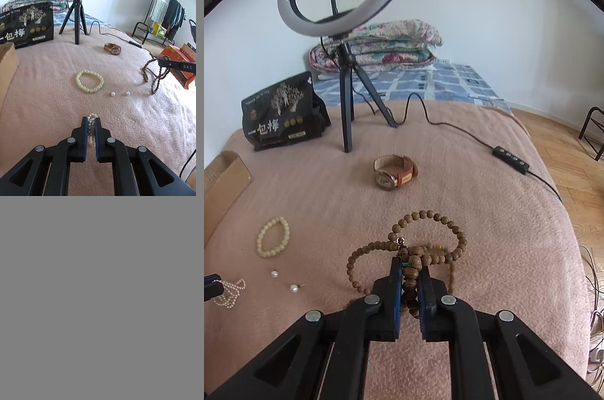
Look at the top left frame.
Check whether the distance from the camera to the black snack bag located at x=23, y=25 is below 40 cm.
Yes.
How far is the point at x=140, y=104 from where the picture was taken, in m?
Around 0.207 m.
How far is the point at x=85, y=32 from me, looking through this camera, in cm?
Around 37.7 cm.
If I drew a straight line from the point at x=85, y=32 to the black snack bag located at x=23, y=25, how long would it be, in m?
Around 0.265 m.
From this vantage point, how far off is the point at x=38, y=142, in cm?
Around 11.7 cm.
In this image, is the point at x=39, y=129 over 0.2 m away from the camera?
No.
